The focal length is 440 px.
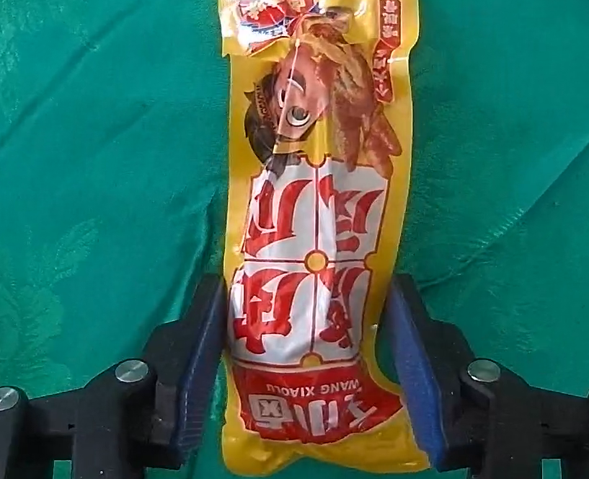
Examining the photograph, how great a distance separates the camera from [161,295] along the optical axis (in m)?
0.130

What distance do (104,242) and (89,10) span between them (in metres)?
0.082

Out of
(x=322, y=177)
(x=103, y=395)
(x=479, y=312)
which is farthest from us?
(x=479, y=312)

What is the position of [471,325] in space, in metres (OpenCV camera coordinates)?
(0.053, 0.027, 0.125)

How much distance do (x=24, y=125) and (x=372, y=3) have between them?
0.123m

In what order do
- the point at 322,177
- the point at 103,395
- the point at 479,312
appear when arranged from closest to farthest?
the point at 103,395 → the point at 322,177 → the point at 479,312

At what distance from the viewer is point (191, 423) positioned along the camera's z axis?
0.077 m

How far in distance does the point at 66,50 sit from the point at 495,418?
0.163 meters

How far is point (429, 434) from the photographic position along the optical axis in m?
0.075

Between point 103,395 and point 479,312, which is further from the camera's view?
point 479,312

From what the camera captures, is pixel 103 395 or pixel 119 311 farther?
pixel 119 311

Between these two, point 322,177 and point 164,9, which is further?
point 164,9

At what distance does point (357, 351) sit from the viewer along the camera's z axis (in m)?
0.106

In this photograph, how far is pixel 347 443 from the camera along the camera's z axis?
10.7cm

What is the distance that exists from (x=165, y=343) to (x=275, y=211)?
0.133ft

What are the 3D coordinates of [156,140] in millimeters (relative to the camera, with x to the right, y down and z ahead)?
(-42, -30, 130)

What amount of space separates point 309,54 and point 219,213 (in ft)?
0.172

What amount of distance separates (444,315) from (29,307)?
0.135 metres

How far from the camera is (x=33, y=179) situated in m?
0.133

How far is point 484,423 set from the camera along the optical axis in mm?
70

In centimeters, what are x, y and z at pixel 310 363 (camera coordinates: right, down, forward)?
(0.4, 3.0, 10.4)

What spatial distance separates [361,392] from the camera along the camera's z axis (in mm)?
106

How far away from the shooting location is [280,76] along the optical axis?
0.352ft
